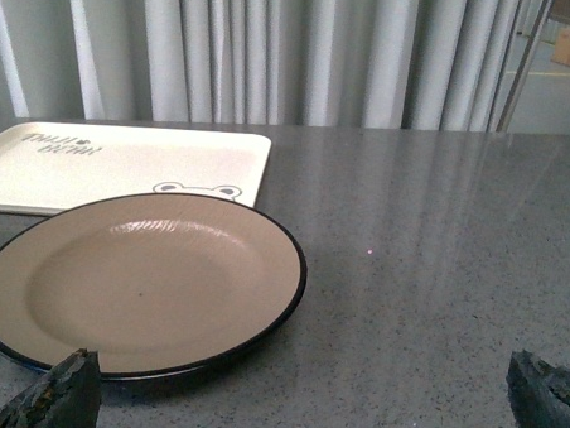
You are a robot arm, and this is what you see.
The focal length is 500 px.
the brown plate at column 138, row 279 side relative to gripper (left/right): Left.
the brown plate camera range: 38.7 centimetres.
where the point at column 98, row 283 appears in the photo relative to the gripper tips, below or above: Above.
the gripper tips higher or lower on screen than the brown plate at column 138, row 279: Lower.
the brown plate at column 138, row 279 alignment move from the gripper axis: Left: 9.7 centimetres, down: 14.2 centimetres.
